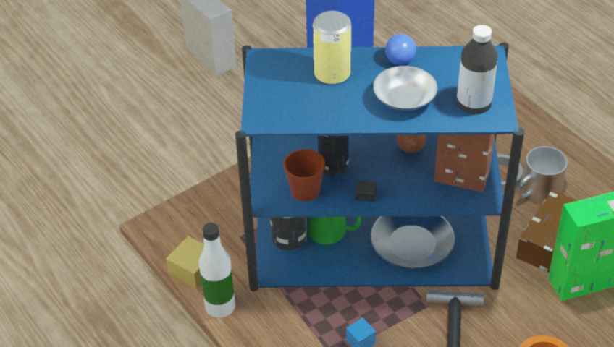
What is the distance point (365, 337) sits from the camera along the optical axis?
6.957 ft

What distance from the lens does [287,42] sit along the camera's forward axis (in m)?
4.296

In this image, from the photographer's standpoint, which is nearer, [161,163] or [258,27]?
[161,163]

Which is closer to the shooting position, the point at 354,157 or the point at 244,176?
the point at 244,176

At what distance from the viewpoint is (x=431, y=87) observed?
6.552 ft

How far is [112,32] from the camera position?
4359 millimetres

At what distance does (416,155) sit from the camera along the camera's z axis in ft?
7.244

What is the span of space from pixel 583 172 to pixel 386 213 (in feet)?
1.944

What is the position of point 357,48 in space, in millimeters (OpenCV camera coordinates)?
(94, -235, 2109)

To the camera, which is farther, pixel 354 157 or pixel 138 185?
pixel 138 185

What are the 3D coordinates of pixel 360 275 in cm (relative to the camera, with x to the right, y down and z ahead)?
(10.8, 20.7, 227.0)

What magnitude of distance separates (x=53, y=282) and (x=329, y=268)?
148.2cm

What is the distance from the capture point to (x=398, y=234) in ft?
7.675

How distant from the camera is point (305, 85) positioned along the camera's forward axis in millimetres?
2039

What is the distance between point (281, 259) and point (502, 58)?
2.010 feet

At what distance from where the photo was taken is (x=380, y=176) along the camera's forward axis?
2.169m

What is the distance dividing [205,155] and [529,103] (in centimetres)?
152.7
